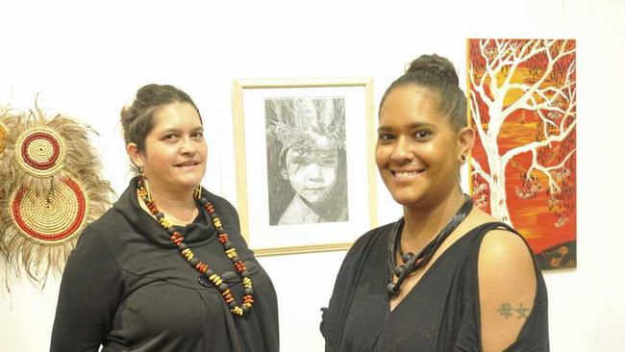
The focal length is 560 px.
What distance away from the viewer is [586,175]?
238 cm

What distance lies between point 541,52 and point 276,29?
1082 millimetres

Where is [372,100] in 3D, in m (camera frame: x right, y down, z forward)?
(0.23, -0.29, 2.14)

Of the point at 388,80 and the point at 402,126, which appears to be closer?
the point at 402,126

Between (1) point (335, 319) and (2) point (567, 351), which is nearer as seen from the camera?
(1) point (335, 319)

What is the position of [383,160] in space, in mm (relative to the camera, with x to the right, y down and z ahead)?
(135, -30, 1076)

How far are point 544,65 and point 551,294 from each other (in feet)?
3.14

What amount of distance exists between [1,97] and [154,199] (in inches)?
29.3

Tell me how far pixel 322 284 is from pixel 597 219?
122cm

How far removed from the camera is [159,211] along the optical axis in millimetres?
1593

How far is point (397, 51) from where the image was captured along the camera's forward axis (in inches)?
85.6

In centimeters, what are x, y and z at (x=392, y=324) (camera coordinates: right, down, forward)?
(15, 27, 103)

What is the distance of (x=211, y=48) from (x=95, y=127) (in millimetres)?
492

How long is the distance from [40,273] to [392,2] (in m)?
1.61

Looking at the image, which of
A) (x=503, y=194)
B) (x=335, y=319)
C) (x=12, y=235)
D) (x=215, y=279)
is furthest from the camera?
(x=503, y=194)

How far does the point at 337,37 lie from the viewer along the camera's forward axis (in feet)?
6.95

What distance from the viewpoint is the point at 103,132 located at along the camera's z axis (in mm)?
1979

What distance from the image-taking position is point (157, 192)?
1.60 meters

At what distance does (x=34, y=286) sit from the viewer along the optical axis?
6.38 feet

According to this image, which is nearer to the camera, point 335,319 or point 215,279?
point 335,319

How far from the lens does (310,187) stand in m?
2.12

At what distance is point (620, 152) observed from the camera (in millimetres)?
2410

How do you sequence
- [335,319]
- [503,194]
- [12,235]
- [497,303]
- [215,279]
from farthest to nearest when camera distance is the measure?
[503,194] → [12,235] → [215,279] → [335,319] → [497,303]
